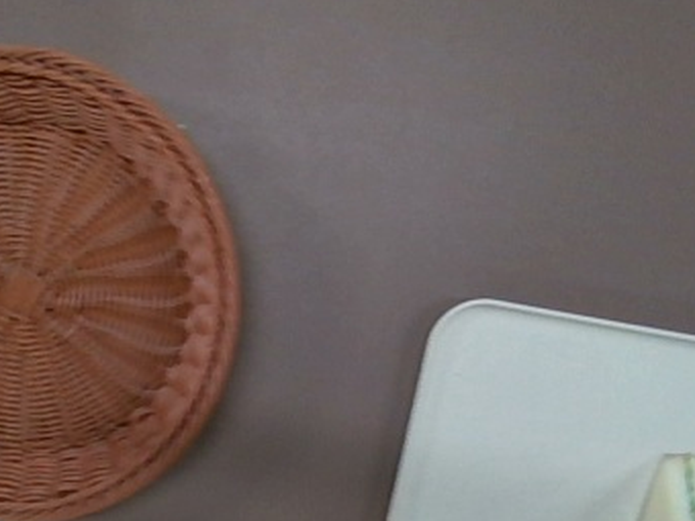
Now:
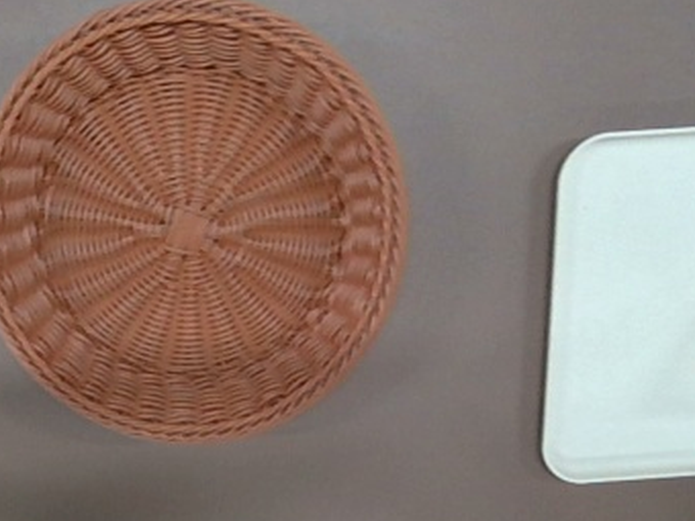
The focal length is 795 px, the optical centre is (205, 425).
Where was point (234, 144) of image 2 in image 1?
[89, 215]
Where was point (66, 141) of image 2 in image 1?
out of view
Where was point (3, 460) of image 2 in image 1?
out of view
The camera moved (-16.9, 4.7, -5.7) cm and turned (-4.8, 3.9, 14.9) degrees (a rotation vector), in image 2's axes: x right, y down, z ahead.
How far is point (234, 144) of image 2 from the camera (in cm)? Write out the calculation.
In image 1: (89, 215)
Lens distortion: small
Without the rotation = (89, 215) rotated by (4.8, -3.9, -14.9) degrees = (-31, 185)
Parallax in x = -31 − 234 = -265 px
Pixels from centre = -31 − 205 = -236 px
Depth = (focal length × move right − pixels from centre × move ahead) / parallax = (795 × (-16.9) − (-236) × (-5.7)) / (-265) = (-13435.5 − 1345.2) / (-265) = -14780.7 / (-265) = 55.8 cm
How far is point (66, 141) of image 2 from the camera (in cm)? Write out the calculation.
In image 1: out of view, so can't triangulate
Depth by eye ≈ 55.5 cm
